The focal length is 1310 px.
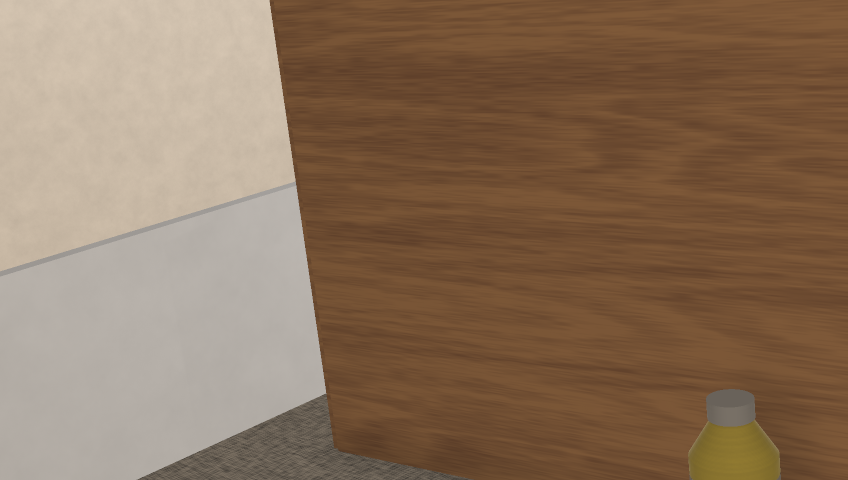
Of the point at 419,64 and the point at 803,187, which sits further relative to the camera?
the point at 419,64

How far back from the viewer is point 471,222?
978 millimetres

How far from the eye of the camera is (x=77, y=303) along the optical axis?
1367mm

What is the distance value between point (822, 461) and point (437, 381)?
12.32 inches

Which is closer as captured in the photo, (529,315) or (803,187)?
(803,187)

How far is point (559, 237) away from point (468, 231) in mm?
80

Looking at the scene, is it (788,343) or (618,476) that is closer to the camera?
(788,343)

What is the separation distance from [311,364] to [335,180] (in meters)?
0.597

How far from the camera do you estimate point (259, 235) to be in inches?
60.20

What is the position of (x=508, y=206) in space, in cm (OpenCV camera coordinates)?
(6.2, -2.4, 95.3)

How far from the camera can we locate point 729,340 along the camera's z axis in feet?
2.871

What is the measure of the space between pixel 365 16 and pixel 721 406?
1.290ft

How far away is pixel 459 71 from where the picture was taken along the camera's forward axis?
3.104ft

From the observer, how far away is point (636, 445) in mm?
944

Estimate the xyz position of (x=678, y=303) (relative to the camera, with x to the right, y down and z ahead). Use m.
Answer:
(0.174, 0.043, 0.891)

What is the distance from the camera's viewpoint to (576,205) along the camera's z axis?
918mm

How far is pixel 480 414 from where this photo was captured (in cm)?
102.5
